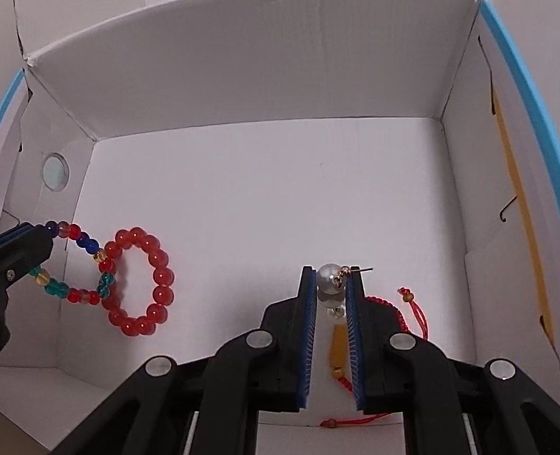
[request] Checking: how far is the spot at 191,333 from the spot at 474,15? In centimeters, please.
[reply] Looks like 26.0 centimeters.
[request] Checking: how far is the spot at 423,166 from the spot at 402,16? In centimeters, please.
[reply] Looks like 10.8 centimeters.
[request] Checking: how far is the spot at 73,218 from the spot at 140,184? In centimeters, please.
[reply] Looks like 8.0 centimeters.
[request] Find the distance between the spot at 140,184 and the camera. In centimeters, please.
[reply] 25.2 centimeters or so.
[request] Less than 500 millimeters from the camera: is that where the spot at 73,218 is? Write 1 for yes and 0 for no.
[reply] 1
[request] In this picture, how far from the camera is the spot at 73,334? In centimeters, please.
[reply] Around 22.0 centimeters.
